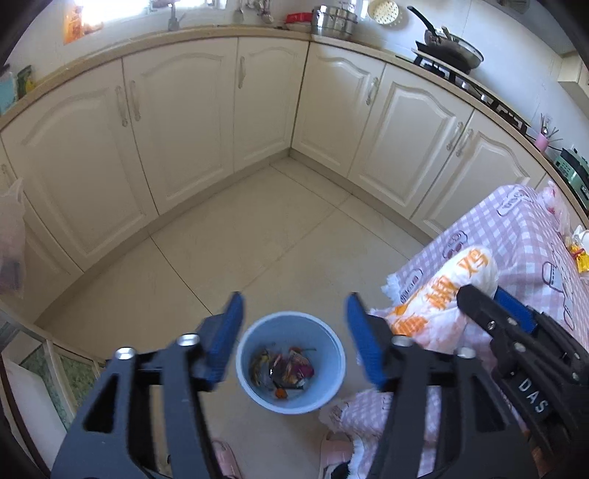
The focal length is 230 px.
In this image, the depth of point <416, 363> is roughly 60mm.
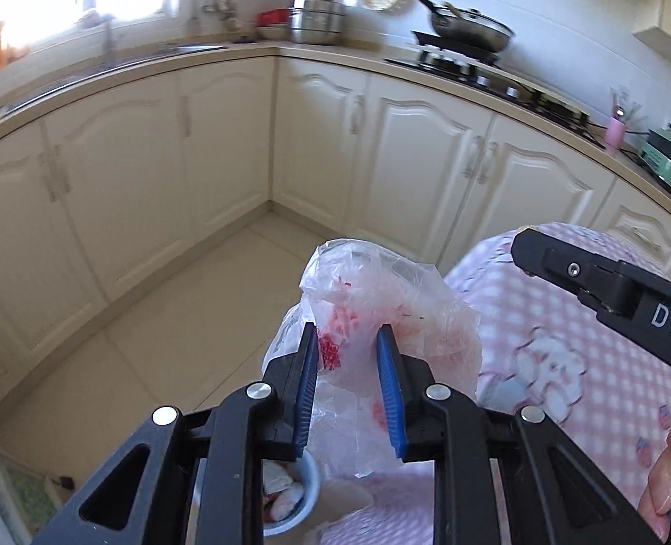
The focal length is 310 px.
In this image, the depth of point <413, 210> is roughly 1060mm.
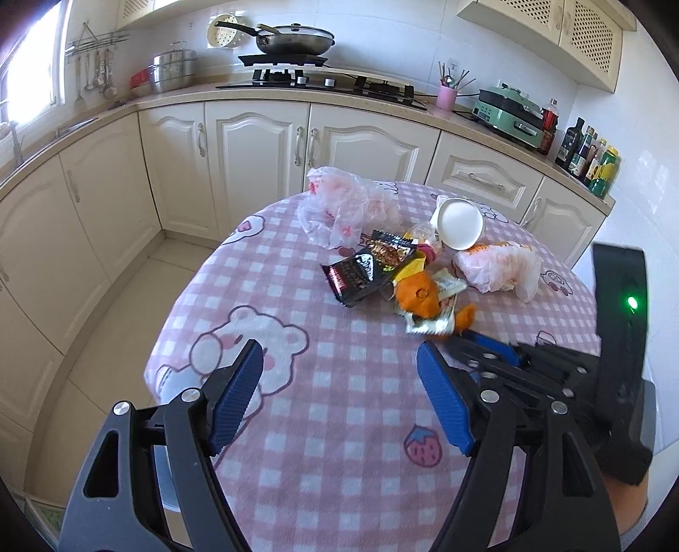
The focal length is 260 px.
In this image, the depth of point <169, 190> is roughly 1010mm.
